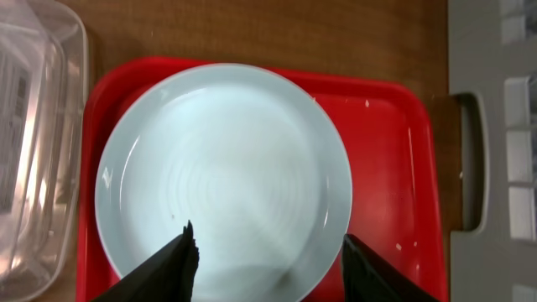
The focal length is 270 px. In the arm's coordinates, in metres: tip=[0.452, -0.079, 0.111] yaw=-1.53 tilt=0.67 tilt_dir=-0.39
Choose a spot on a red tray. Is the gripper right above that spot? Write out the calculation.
Red tray: pixel (375, 111)
Where the gripper would land: (217, 217)
Gap right in the image ~ 0.152 m
Gap up in the image ~ 0.100 m
Image right, in the arm's axes = (cos(yaw), sin(yaw)) = (cos(-1.53), sin(-1.53)) = (0.041, -0.999)
Image up, in the arm's axes = (-sin(yaw), cos(yaw)) = (0.999, 0.041)
Move = gap right * image right + gap up * image up = 0.152 * (0.041, -0.999) + 0.100 * (0.999, 0.041) = (0.106, -0.148) m
Target = tip + move = (0.452, -0.079) + (0.106, -0.148) = (0.558, -0.227) m
Distance to move = sqrt(0.106**2 + (-0.148)**2) = 0.182 m
Lined up (within 0.02 m)? 0.182 >= 0.02, so no
